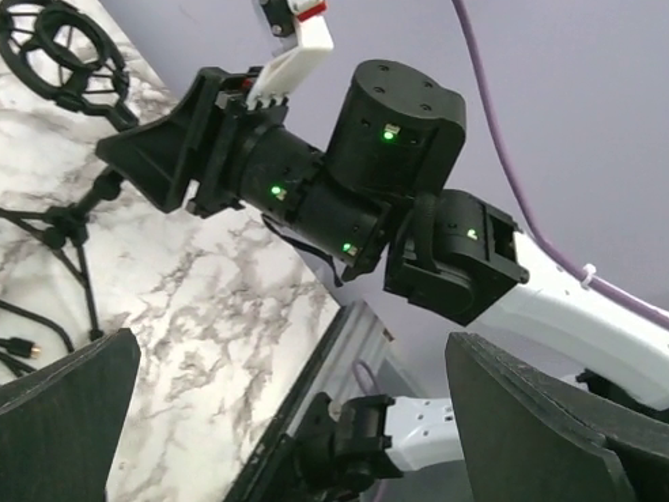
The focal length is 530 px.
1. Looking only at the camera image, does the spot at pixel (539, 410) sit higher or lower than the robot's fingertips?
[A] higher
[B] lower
[B]
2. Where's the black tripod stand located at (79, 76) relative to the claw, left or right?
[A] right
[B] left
[B]
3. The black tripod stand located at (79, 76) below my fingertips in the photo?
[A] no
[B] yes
[A]
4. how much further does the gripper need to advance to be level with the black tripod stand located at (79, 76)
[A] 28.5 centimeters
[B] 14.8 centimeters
[A]
